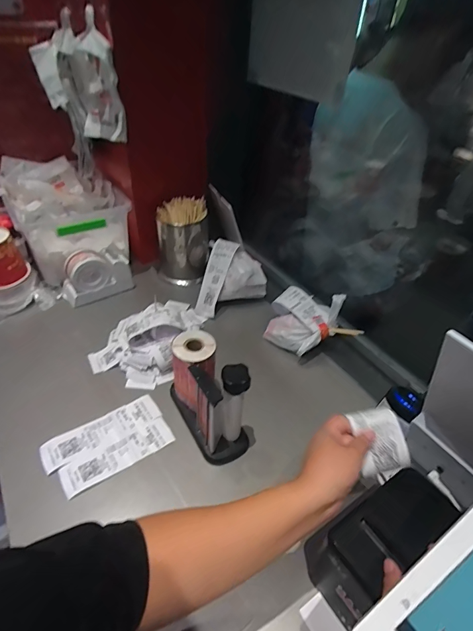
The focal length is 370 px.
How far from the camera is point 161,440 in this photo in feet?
2.005

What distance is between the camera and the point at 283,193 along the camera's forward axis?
44.09 inches

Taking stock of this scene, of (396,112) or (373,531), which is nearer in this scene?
(373,531)

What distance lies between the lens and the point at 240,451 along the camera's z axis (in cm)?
59.6

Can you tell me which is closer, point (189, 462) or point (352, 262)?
point (189, 462)

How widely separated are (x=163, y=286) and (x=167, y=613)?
0.725 meters

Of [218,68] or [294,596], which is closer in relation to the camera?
[294,596]

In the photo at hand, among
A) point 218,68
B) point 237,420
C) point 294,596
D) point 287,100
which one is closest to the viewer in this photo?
point 294,596

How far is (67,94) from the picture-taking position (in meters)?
0.803

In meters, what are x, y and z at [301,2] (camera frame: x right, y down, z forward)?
(0.145, -0.697, 0.828)

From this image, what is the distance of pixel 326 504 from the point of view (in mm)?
363

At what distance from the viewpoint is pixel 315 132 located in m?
1.108

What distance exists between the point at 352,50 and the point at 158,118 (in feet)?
1.879

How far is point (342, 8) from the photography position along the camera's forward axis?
0.899 meters

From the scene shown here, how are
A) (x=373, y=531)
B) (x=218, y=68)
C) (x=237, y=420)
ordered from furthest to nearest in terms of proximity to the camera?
1. (x=218, y=68)
2. (x=237, y=420)
3. (x=373, y=531)

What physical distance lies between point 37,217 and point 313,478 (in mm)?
893

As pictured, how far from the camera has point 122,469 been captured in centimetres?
57.4

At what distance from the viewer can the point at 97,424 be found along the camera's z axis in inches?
24.70

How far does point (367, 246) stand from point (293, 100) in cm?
45.2

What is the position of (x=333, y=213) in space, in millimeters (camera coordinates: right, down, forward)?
(296, -313, 1136)

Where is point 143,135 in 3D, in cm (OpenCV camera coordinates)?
(-20.3, -39.3, 81.2)

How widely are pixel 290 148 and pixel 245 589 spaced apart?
40.08 inches

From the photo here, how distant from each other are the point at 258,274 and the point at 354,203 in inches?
18.49
